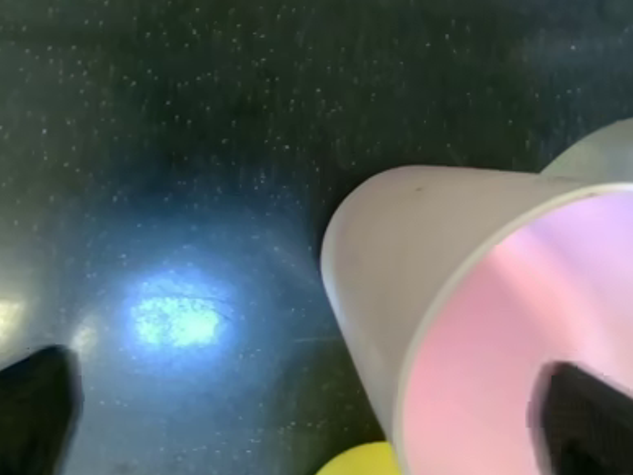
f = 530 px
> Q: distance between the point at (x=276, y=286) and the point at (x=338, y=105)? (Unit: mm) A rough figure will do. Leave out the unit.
58
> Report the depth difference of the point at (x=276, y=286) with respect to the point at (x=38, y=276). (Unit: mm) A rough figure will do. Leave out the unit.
25
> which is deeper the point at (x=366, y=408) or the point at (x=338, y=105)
point at (x=366, y=408)
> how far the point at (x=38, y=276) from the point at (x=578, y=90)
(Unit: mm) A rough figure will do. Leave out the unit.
182
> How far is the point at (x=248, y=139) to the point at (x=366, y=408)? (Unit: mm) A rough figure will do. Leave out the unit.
104
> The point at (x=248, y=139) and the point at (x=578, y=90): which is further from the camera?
point at (x=578, y=90)
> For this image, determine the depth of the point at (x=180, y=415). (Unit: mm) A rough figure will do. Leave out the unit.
166
